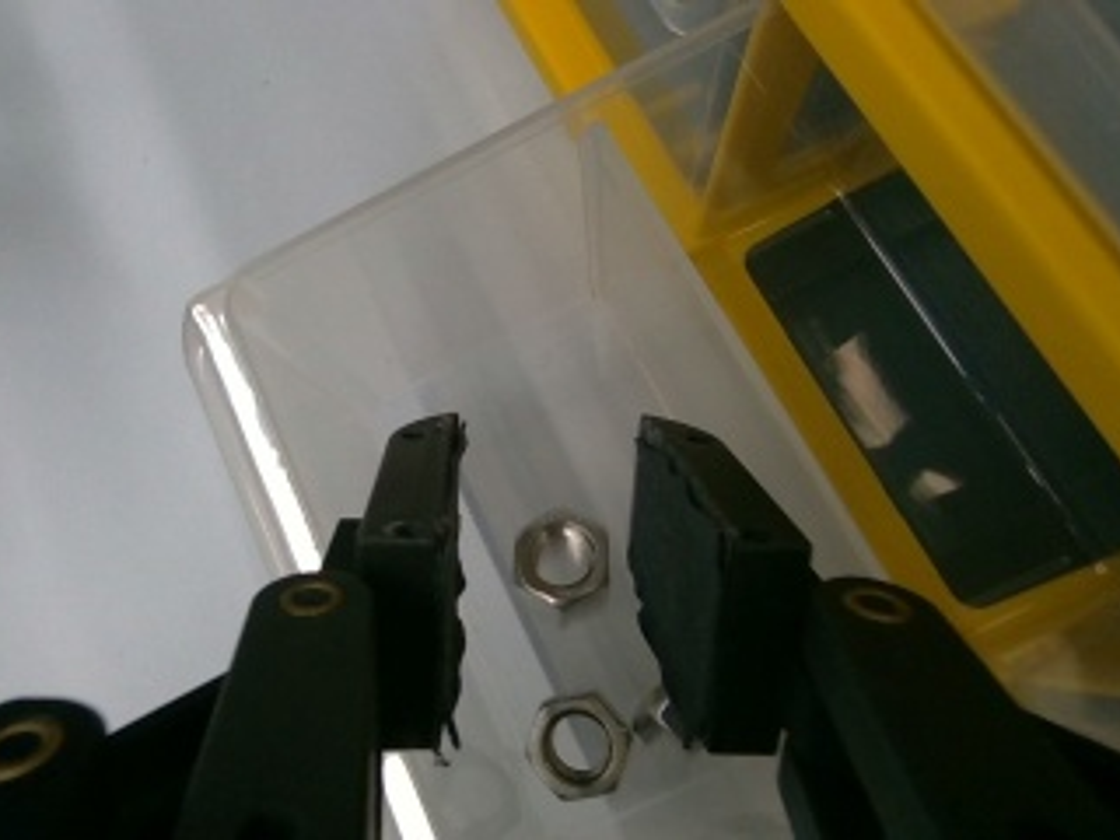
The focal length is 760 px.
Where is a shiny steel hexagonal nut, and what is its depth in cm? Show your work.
Pixel: (579, 782)
Endpoints: (530, 747), (628, 747)
Span in the image = 628 - 530 = 98 px
Actual span ~ 2.3 cm
Depth = focal length * actual span / span in the image = 760 * 2.3 / 98 = 17.8 cm
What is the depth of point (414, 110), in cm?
25.0
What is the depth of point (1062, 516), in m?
0.172
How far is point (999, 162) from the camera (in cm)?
9.5
